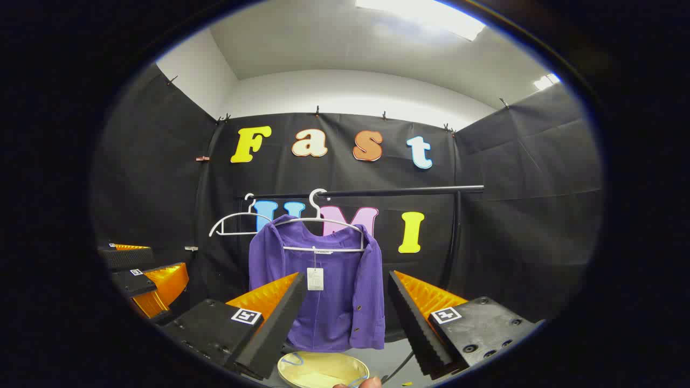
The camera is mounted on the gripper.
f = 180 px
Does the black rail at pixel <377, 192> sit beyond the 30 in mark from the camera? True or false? false
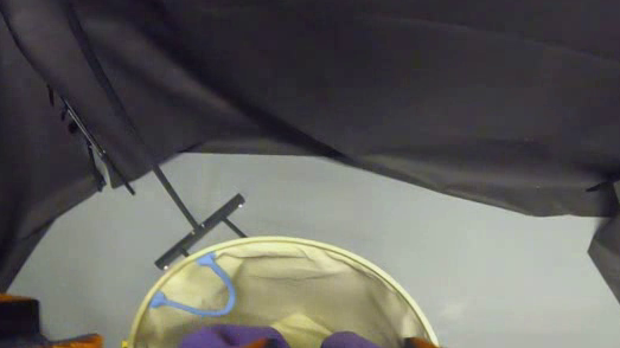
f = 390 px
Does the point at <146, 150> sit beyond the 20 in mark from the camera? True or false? true
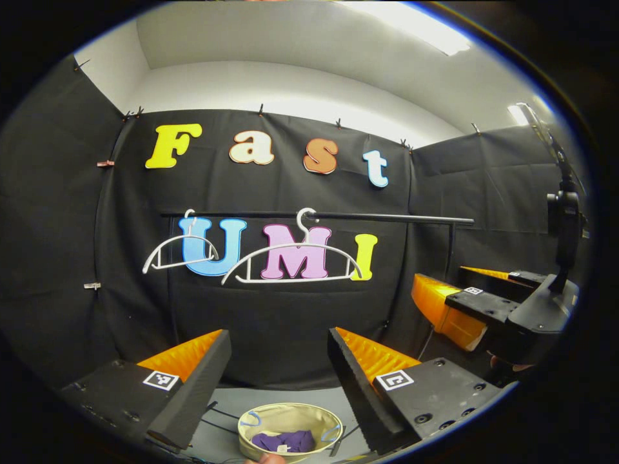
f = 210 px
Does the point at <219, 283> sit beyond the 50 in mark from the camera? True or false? false
